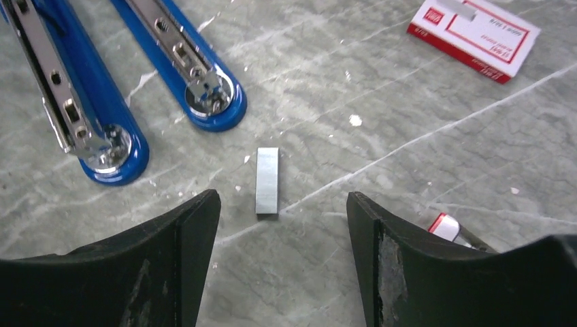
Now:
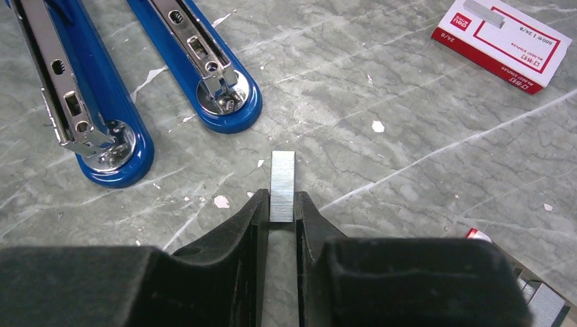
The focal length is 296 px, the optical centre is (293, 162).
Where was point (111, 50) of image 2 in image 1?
[105, 58]
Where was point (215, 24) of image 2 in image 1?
[200, 28]
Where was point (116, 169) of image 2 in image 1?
[115, 169]
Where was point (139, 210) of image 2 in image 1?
[138, 205]
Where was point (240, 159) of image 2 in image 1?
[228, 156]
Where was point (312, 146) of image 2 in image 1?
[294, 141]
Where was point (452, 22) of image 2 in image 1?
[425, 16]
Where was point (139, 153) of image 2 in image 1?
[135, 154]
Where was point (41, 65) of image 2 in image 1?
[41, 78]
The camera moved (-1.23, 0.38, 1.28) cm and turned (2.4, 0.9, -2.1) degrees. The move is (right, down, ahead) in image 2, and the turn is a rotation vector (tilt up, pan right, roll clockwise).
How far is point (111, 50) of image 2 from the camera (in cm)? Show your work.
Same point in image 1: (105, 58)
Lens distortion: small
Without the rotation = (105, 58) rotated by (-2.4, -0.9, 2.1) degrees = (105, 64)
Disparity in y = 64 - 50 = 14 px
Pixels from centre = 64 - 162 = -98 px
Depth = (focal length * move down - pixels from centre * move ahead) / disparity = (296 * 0.38 - (-98) * 1.28) / 14 = (112.48 - (-125.44)) / 14 = 237.92 / 14 = 17.0 cm
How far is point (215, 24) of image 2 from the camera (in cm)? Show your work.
Same point in image 1: (200, 28)
Lens distortion: small
Without the rotation = (200, 28) rotated by (-2.4, -0.9, 2.1) degrees = (201, 39)
Disparity in y = 39 - 24 = 15 px
Pixels from centre = 39 - 162 = -123 px
Depth = (focal length * move down - pixels from centre * move ahead) / disparity = (296 * 0.38 - (-123) * 1.28) / 15 = (112.48 - (-157.44)) / 15 = 269.92 / 15 = 18.0 cm
